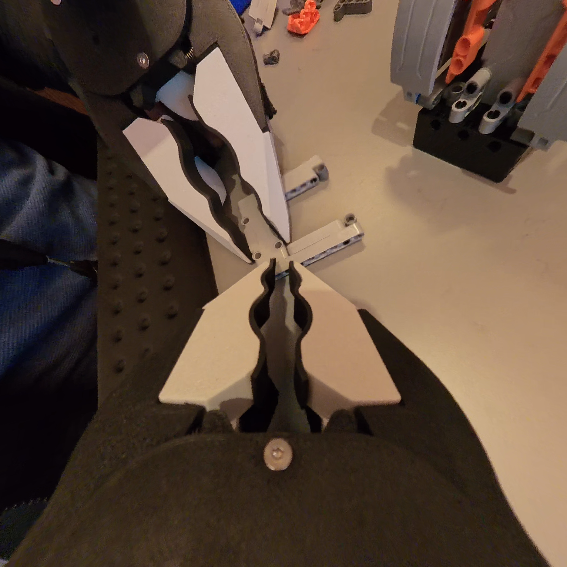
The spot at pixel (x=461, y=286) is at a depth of 13.0 cm.
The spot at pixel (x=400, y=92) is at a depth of 17.9 cm.
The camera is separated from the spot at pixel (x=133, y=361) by 16.3 cm.
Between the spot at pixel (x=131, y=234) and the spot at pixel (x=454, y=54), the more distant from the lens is the spot at pixel (x=131, y=234).
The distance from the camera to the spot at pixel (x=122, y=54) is 11.7 cm.
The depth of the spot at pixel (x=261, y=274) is 11.6 cm.
